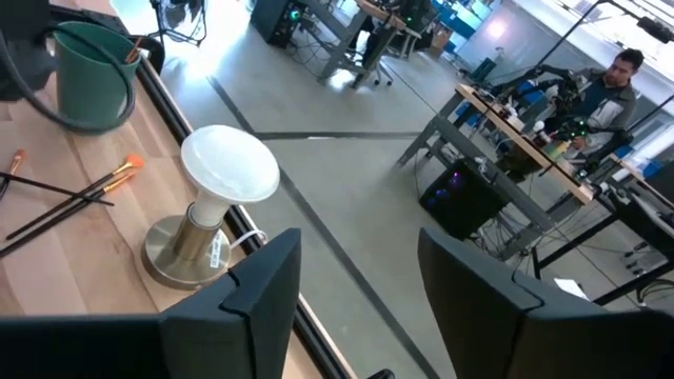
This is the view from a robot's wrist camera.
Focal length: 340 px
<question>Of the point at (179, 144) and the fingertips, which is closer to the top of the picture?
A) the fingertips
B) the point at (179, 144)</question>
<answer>B</answer>
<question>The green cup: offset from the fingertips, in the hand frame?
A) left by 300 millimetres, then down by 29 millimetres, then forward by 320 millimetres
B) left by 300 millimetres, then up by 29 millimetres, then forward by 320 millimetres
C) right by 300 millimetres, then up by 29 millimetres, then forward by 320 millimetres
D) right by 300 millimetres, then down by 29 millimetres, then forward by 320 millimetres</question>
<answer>B</answer>
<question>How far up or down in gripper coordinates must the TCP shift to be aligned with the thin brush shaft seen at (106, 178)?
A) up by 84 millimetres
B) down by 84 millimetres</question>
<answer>B</answer>
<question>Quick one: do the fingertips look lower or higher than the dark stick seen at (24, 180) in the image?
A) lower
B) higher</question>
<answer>A</answer>
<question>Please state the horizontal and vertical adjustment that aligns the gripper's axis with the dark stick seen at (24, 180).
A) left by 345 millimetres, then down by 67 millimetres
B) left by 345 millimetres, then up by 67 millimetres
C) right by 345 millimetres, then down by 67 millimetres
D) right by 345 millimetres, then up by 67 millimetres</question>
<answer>A</answer>
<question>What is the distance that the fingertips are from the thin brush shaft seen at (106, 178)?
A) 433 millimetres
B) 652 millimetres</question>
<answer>A</answer>
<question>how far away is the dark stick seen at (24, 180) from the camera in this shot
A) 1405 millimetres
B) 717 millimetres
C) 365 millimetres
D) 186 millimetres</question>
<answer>C</answer>
